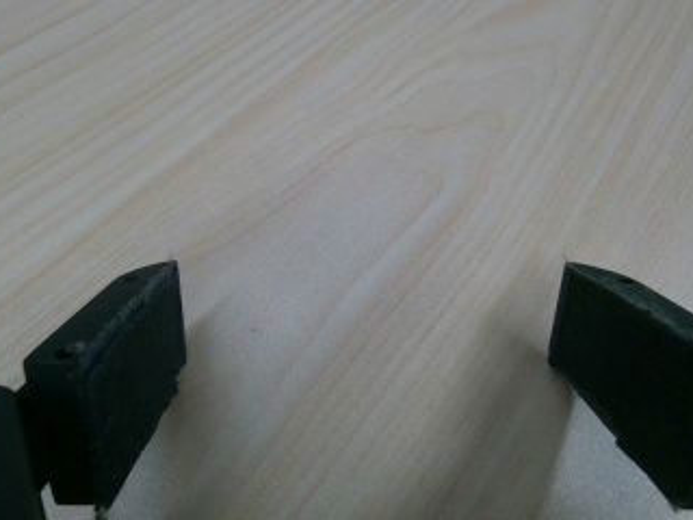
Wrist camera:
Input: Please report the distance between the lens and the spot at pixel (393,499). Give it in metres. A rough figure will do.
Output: About 0.09 metres.
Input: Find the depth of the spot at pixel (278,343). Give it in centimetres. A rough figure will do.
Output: It's about 10 centimetres away.
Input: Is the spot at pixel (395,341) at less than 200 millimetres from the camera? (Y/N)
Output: Y
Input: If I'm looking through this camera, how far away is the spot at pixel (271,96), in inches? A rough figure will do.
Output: Maybe 5 inches.
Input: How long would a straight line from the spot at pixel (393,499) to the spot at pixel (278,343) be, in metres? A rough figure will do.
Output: 0.04 metres
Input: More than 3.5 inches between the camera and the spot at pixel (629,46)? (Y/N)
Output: Y
